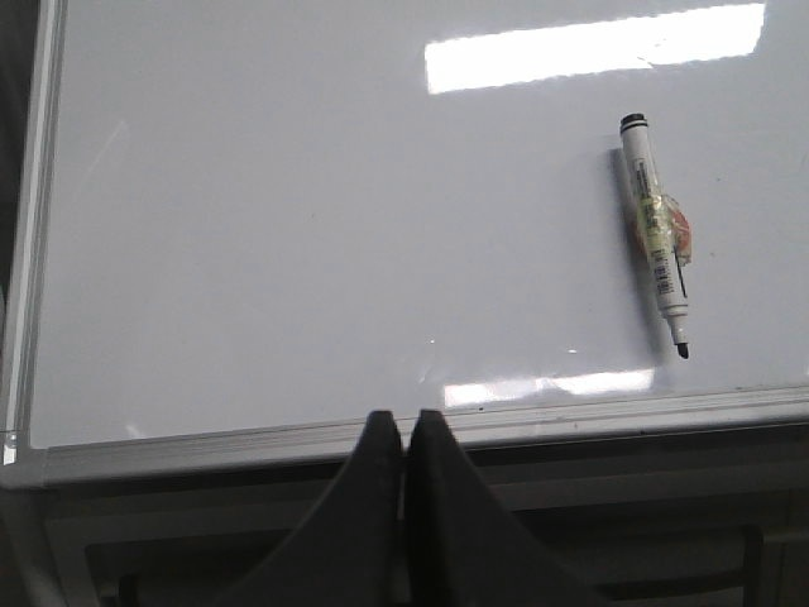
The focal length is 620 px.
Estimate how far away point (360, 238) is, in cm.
36.4
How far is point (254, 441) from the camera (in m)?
0.331
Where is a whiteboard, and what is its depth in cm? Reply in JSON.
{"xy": [296, 234], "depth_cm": 36.6}
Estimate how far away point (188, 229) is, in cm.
36.9
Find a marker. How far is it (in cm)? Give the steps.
Location: (655, 221)
Edges: (634, 113), (681, 357)
Size in the image = √((681 - 634)² + (357 - 113)²) = 248 px
Actual size ≈ 13.7 cm
Distance = focal length · actual size / size in the image = 620 · 13.7 / 248 = 34.2 cm
